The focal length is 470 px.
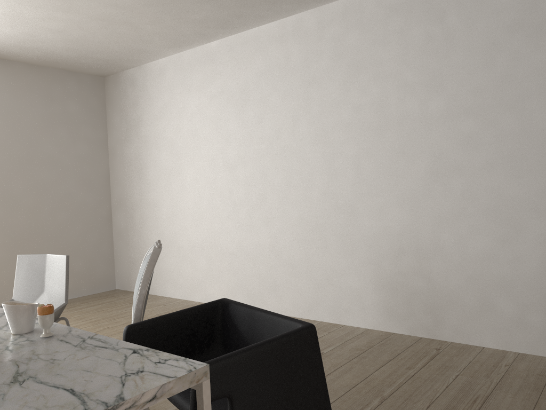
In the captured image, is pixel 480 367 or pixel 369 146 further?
pixel 369 146

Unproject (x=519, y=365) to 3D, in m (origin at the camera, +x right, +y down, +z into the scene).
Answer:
(1.35, 0.88, 2.59)

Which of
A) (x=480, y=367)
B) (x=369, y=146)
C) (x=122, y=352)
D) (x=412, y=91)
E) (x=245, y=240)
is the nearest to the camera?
(x=122, y=352)

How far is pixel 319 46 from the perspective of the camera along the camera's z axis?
139 inches

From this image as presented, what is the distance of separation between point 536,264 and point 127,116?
4073 mm

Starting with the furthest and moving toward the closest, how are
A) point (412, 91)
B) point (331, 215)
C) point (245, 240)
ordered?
1. point (245, 240)
2. point (331, 215)
3. point (412, 91)

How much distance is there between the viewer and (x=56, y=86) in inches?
191

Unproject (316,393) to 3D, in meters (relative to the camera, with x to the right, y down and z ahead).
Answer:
(0.14, 0.59, 1.49)

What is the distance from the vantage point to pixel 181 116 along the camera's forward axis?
14.8 ft

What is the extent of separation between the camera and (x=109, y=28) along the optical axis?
148 inches

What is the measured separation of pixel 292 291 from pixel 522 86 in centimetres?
216

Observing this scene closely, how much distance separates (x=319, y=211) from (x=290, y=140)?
614mm

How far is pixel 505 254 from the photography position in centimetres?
281

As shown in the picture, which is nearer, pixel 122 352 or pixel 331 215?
pixel 122 352

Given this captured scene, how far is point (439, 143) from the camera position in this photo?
302 centimetres

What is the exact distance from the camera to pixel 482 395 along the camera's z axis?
2247mm

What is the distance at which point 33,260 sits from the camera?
2.50 m

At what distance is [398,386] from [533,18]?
84.9 inches

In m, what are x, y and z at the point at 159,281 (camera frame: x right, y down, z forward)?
(-1.17, 0.79, 4.85)

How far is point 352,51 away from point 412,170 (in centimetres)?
97

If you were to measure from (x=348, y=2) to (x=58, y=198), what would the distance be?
3394 mm

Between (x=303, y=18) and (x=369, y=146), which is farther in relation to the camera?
(x=303, y=18)

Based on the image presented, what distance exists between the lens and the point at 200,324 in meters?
1.84
